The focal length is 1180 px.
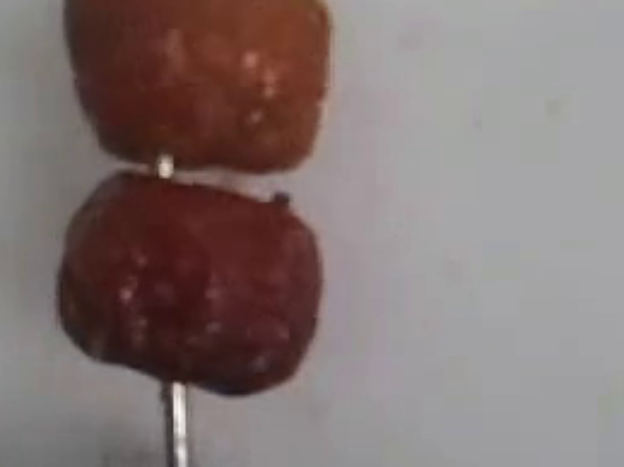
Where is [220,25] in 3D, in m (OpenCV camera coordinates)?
(-0.008, -0.017, 0.099)

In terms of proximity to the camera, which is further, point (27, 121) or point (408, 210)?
point (27, 121)

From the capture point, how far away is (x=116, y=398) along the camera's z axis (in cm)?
14.3

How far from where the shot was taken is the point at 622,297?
0.115 meters

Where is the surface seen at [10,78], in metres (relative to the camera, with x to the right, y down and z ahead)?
(-0.039, -0.020, 0.149)

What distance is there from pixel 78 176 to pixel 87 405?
0.094ft

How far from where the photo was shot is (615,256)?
0.379 feet

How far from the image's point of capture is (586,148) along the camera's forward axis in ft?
0.381

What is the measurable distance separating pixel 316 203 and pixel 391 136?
11mm

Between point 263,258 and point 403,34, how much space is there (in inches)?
1.31

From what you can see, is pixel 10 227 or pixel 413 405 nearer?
pixel 413 405

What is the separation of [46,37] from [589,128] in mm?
68

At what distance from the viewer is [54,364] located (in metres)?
0.147

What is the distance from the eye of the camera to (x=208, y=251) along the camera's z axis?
0.331 ft

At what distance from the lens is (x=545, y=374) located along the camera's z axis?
0.119 meters

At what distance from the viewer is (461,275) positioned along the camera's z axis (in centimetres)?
12.2

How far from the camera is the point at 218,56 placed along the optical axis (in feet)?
0.323

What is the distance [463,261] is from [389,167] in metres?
0.012

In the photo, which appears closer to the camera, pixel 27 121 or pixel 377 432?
pixel 377 432

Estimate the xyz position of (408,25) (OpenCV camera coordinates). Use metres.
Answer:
(0.010, -0.021, 0.124)

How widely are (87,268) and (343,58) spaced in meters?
0.039
